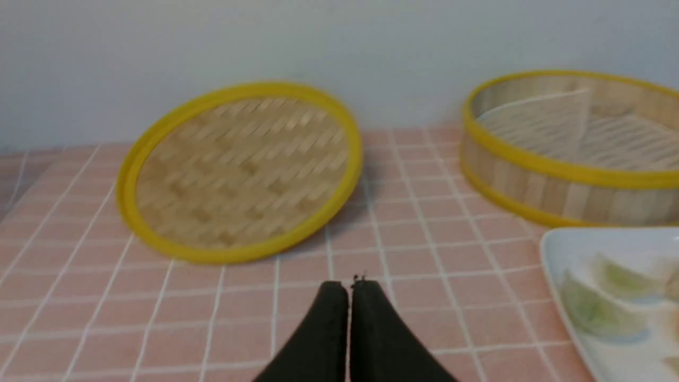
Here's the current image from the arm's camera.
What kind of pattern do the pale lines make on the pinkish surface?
A grid of tiles

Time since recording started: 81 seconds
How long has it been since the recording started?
It has been 81 seconds since the recording started.

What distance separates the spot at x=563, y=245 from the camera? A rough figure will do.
Approx. 42 centimetres

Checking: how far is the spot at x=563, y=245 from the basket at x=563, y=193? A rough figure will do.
Approx. 5 centimetres

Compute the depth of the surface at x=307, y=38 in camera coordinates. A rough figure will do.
Approx. 56 centimetres

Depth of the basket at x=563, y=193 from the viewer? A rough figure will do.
Approx. 44 centimetres

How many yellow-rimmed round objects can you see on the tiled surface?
Two

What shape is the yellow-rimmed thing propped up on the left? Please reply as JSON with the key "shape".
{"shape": "round"}

